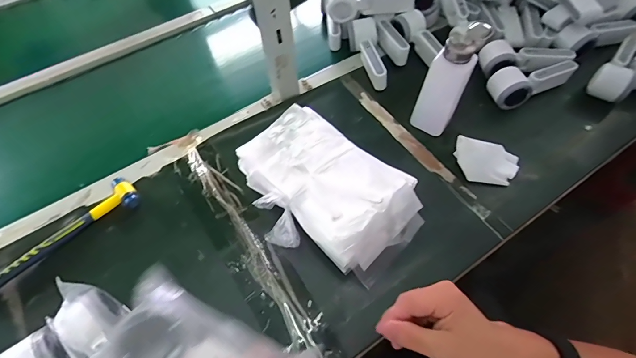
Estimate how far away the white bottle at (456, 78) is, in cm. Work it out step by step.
Edge pixels: (475, 21), (421, 130)
Physical span ≈ 18.9 cm
Span in pixels = √((475 − 421)² + (130 − 21)²) = 122 px
Focal length ≈ 350 px
Depth = focal length × physical span / span in pixels = 350 × 18.9 / 122 = 54.2 cm
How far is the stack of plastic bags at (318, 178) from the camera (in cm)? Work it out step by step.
Edge pixels: (254, 137), (409, 242)
Physical span ≈ 27.6 cm
Span in pixels = √((409 − 254)² + (242 − 137)²) = 187 px
Depth = focal length × physical span / span in pixels = 350 × 27.6 / 187 = 51.7 cm
